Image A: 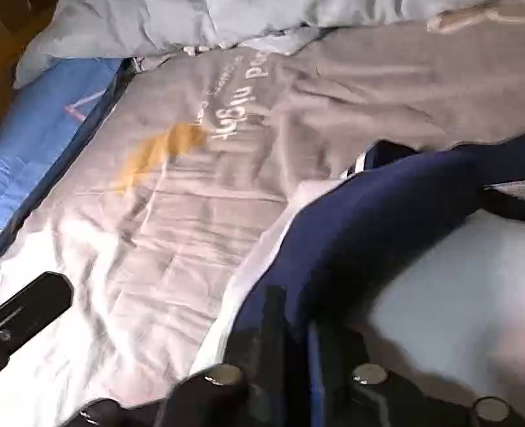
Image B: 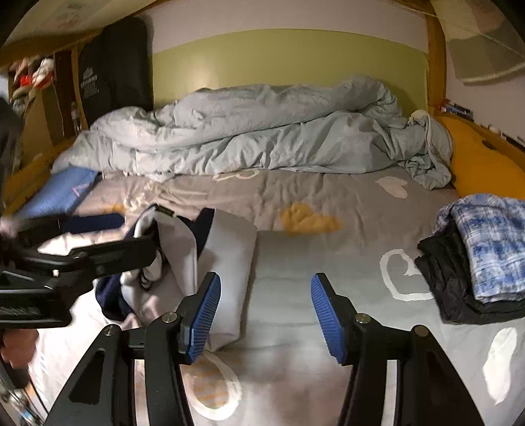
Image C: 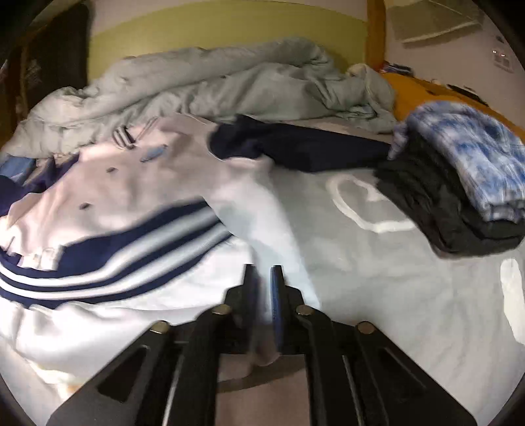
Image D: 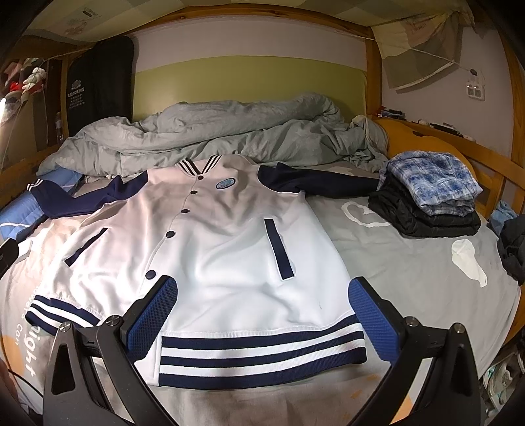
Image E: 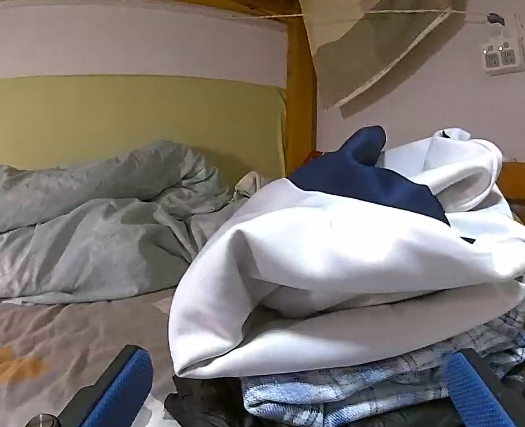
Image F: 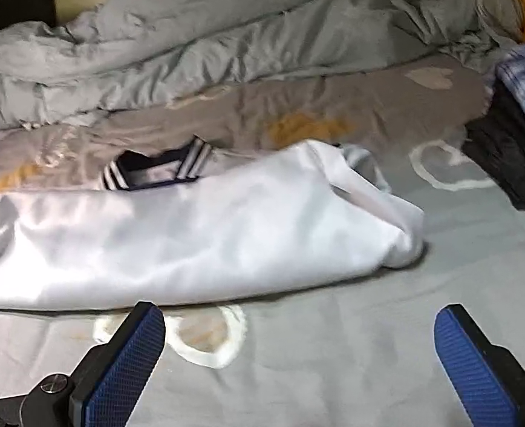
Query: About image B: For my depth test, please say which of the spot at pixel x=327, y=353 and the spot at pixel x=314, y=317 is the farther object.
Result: The spot at pixel x=314, y=317.
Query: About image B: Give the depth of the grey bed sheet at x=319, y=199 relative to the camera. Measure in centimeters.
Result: 50.9 centimetres.
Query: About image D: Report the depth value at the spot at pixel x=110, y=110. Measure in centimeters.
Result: 79.0 centimetres.
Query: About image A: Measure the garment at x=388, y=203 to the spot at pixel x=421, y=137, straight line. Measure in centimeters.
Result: 21.2 centimetres.
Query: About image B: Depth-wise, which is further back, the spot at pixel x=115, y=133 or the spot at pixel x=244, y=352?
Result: The spot at pixel x=115, y=133.
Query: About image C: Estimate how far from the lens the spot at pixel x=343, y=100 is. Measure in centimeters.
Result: 56.7 centimetres.
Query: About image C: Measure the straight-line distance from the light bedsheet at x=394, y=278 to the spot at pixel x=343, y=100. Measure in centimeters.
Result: 65.2 centimetres.
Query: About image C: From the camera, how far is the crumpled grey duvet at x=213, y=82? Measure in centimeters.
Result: 47.1 centimetres.
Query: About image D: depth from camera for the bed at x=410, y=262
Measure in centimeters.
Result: 27.2 centimetres.
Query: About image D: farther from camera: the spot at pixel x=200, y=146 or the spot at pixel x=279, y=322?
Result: The spot at pixel x=200, y=146.
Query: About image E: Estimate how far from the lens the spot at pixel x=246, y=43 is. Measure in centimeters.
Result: 116.0 centimetres.
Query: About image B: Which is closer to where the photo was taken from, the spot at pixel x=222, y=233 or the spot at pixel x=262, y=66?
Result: The spot at pixel x=222, y=233.
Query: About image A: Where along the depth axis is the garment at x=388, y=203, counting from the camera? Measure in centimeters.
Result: 11.9 centimetres.
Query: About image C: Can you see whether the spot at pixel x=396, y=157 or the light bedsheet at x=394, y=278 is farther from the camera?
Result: The spot at pixel x=396, y=157.
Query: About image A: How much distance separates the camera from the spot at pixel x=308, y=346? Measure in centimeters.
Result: 9.3 centimetres.
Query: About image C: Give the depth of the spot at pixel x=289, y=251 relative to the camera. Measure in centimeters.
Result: 14.1 centimetres.
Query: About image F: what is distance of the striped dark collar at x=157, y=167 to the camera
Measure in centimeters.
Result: 55.6 centimetres.
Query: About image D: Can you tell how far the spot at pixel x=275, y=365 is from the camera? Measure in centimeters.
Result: 15.8 centimetres.
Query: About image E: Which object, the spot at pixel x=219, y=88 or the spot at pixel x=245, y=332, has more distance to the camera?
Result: The spot at pixel x=219, y=88.
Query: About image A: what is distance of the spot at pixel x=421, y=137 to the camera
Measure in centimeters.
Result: 30.2 centimetres.
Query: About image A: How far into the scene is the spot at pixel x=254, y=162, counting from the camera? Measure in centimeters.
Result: 37.9 centimetres.
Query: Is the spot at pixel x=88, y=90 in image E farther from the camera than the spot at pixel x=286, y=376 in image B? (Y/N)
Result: Y.
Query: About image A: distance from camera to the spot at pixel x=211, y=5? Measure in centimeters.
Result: 56.7 centimetres.
